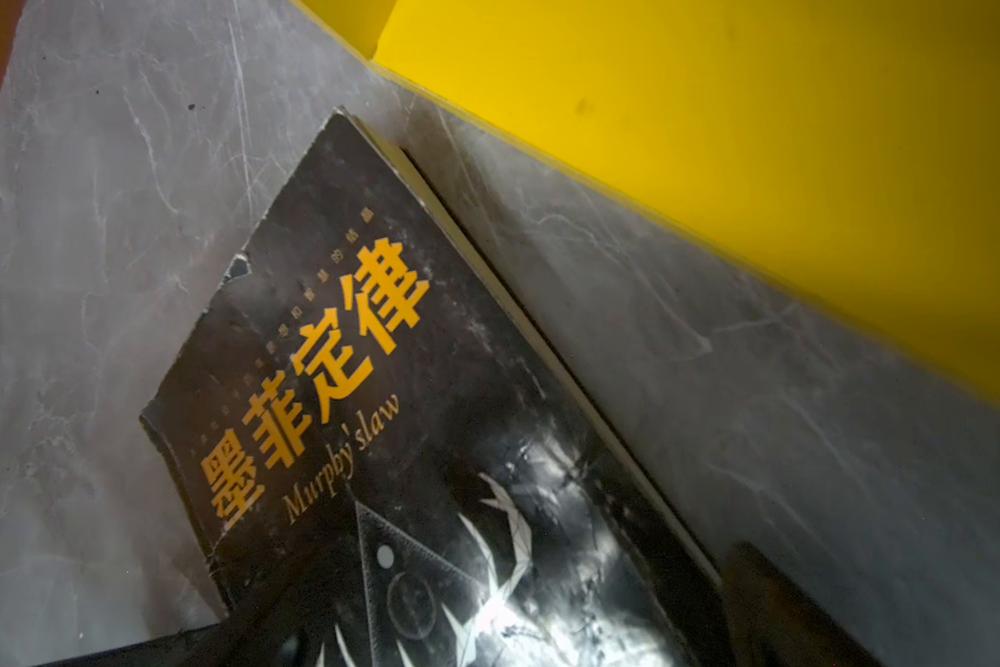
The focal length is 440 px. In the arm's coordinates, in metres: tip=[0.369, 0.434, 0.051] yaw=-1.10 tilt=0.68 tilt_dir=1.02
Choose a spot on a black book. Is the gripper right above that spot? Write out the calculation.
Black book: at (369, 415)
Spot straight below the gripper: (544, 538)
Gap right in the image ≈ -0.055 m
Gap up in the image ≈ 0.026 m
Image right, in the arm's axes = (cos(yaw), sin(yaw)) = (cos(-1.10), sin(-1.10)) = (0.454, -0.891)
Image up, in the arm's axes = (-sin(yaw), cos(yaw)) = (0.891, 0.454)
Move = gap right · image right + gap up · image up = -0.055 · (0.454, -0.891) + 0.026 · (0.891, 0.454) = (-0.002, 0.061) m
New position = tip + move = (0.369, 0.434) + (-0.002, 0.061) = (0.367, 0.495) m
Distance to move = √((-0.002)² + 0.061²) = 0.061 m
Lined up (within 0.02 m)? 0.061 ≥ 0.02, so no
